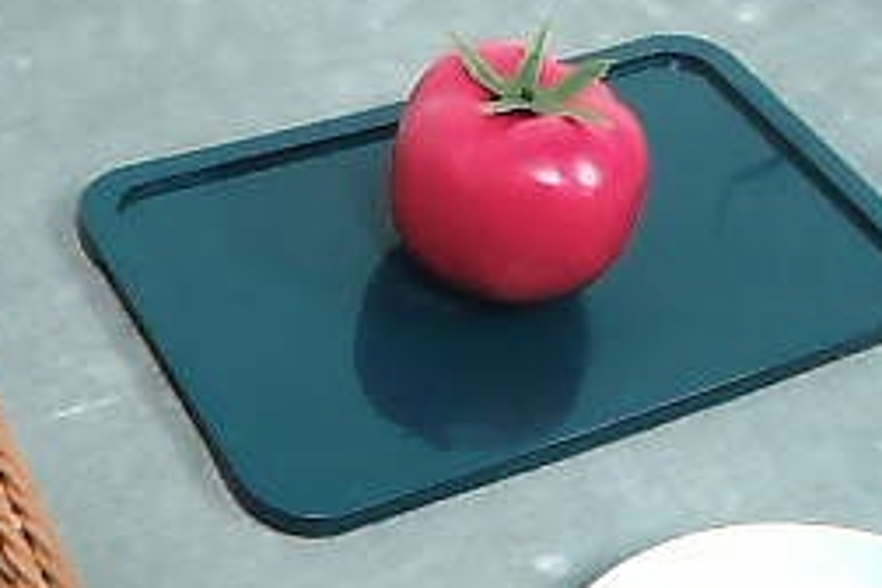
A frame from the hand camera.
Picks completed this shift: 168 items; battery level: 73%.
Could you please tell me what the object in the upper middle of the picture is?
It is a red tomato with a green stem.
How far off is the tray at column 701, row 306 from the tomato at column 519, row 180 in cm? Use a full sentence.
In the real scene, the tomato at column 519, row 180 and the tray at column 701, row 306 are separated by 9.5 cm, point to point.
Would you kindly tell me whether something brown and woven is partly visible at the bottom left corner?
Yes, part of a brown woven item is visible there.
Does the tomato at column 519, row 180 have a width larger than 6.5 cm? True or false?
true
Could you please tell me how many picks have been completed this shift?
168 items have been picked this shift.
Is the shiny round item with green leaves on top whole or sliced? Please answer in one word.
Whole
